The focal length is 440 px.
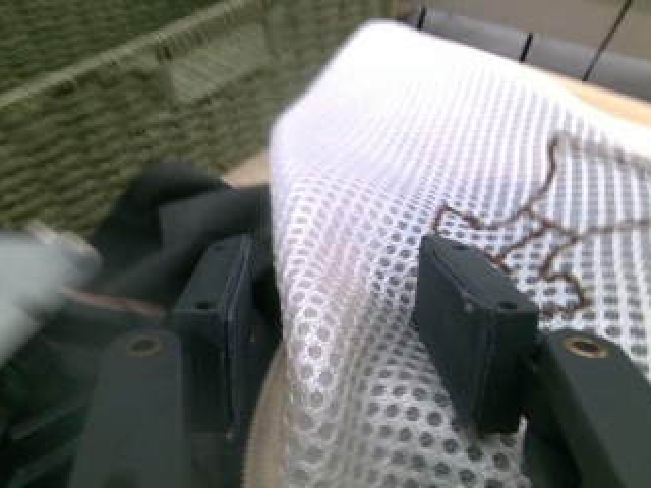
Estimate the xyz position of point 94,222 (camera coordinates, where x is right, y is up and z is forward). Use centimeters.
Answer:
(-15.6, 1.4, 28.8)

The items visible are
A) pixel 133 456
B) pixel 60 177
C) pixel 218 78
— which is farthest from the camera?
pixel 218 78

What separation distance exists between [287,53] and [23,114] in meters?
0.19

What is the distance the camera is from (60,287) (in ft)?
0.36

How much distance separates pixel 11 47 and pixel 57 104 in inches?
10.04

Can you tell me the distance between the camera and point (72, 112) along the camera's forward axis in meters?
0.24

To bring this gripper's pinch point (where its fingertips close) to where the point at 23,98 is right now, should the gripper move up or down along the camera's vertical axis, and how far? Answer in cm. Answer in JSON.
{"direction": "up", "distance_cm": 8.4}

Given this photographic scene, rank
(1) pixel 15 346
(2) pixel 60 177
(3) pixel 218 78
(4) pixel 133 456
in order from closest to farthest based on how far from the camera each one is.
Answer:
(4) pixel 133 456
(1) pixel 15 346
(2) pixel 60 177
(3) pixel 218 78

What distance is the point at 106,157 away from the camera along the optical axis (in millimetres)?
274

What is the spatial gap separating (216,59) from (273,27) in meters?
0.05

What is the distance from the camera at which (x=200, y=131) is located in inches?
12.35

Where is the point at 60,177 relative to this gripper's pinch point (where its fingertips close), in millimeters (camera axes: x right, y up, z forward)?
(-163, 47, 145)

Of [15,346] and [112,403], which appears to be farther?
[15,346]

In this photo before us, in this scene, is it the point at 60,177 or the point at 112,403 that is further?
the point at 60,177

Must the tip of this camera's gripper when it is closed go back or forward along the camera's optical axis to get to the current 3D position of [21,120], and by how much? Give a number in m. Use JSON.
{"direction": "forward", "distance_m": 0.115}

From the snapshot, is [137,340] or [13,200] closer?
[137,340]

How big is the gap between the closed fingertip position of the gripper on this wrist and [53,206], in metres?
0.23

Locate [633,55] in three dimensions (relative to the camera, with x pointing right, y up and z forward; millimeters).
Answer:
(803, 493, 1204)

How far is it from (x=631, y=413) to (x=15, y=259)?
0.417 ft

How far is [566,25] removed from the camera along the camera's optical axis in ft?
4.04

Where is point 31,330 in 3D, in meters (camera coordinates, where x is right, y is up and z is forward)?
(-0.071, -0.021, 0.101)

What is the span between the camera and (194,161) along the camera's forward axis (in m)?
0.32

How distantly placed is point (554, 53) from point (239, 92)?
52.89 inches

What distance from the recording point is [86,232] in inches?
11.32

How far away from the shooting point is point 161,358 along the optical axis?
0.06 meters

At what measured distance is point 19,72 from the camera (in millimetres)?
420

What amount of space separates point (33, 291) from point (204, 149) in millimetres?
235
